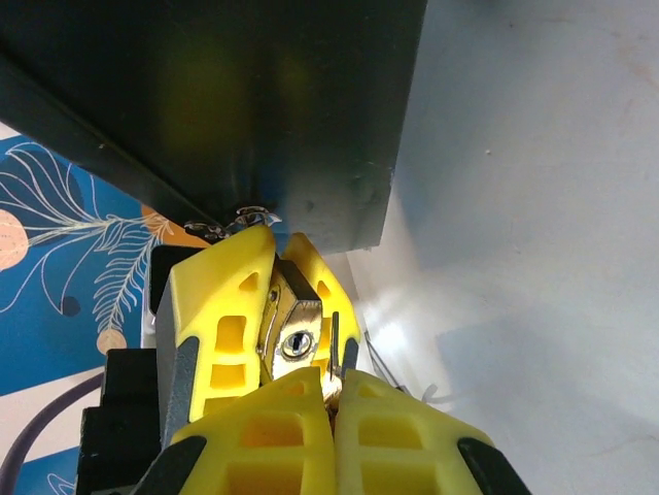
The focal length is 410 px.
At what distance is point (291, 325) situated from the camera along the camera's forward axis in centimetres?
11.0

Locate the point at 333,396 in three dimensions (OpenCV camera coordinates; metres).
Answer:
(0.001, 0.029, 0.078)

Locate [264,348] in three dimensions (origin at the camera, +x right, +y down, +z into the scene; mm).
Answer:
(-19, 29, 118)

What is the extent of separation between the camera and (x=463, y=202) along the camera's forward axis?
176 millimetres

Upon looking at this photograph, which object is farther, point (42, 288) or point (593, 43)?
point (42, 288)

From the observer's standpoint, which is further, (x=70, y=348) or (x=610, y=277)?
(x=70, y=348)

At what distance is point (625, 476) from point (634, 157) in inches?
3.79

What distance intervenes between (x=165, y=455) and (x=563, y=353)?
0.412ft

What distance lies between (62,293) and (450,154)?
2.411 feet

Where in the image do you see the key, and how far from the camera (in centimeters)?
(335, 345), 13.1 centimeters

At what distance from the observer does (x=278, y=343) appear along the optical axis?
0.112 metres

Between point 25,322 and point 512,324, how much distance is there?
31.39 inches

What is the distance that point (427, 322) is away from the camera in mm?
291

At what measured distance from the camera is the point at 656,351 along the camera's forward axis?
95 mm

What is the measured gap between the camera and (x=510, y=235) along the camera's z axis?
0.477 ft

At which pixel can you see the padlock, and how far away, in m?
(292,340), 0.113 m

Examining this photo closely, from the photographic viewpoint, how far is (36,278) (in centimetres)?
68.5

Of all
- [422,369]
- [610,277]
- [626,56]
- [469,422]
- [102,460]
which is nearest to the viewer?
[626,56]

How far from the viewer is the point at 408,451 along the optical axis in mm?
61
